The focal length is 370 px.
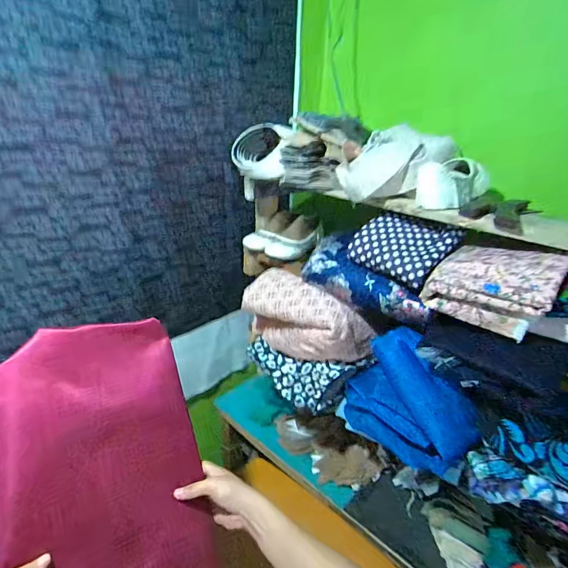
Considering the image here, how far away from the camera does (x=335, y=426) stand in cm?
102.8

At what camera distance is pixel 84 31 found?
2.276ft

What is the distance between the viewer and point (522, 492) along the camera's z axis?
1.818 feet

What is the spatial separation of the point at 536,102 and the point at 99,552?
96.7 centimetres

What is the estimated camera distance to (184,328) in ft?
3.457

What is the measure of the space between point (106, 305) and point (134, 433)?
0.445 metres

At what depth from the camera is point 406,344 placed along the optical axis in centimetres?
69.3

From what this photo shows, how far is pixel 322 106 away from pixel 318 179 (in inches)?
20.33

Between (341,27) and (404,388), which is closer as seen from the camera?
(404,388)

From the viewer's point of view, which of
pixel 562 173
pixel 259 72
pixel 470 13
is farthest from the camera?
pixel 259 72

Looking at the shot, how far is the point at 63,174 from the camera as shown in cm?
74.0

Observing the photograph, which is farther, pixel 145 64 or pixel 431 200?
pixel 145 64

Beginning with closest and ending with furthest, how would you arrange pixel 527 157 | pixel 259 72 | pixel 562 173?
pixel 562 173 → pixel 527 157 → pixel 259 72

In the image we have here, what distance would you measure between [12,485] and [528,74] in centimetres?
99.9

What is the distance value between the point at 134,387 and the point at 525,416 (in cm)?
61.8

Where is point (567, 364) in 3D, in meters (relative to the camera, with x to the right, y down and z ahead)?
(0.419, 0.120, 0.536)

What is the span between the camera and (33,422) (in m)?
0.463

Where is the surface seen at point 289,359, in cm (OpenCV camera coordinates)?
(1.4, 18.7, 91.9)

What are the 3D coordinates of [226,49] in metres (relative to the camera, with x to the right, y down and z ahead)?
(-0.138, -0.563, 0.903)

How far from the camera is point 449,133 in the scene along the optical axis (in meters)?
0.943

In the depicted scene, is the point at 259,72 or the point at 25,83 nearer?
the point at 25,83

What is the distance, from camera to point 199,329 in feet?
3.608

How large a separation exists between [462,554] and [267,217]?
0.891 m
